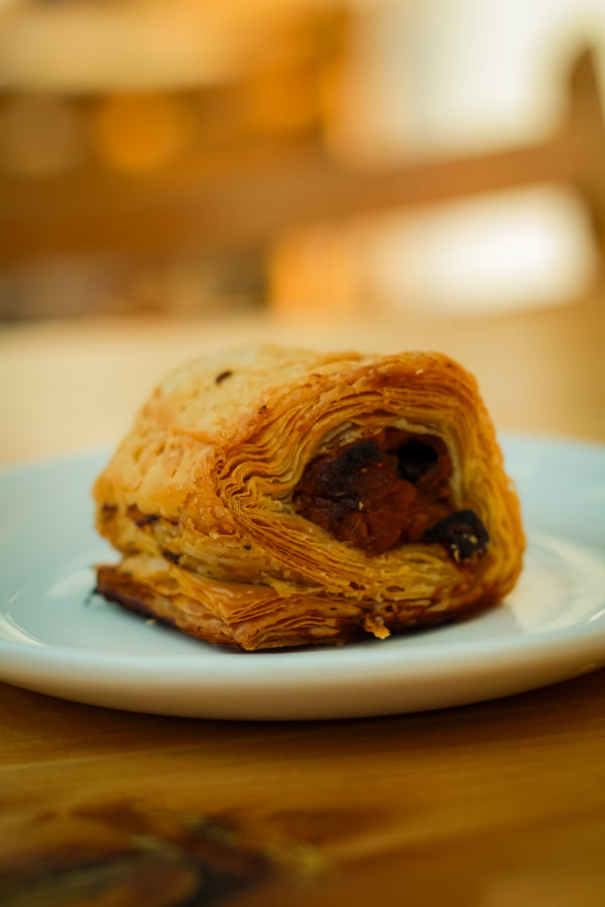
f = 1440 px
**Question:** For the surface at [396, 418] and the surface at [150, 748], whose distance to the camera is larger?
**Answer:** The surface at [396, 418].

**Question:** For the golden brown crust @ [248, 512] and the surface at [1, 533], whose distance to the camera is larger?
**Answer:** The surface at [1, 533].

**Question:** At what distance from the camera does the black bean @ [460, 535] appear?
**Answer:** ~30.3 cm.

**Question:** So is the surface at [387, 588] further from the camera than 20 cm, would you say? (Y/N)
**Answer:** Y.

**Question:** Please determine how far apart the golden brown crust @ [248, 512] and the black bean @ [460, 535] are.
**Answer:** ~4.9 cm.

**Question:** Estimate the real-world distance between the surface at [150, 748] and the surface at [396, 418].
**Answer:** ~9.6 cm.

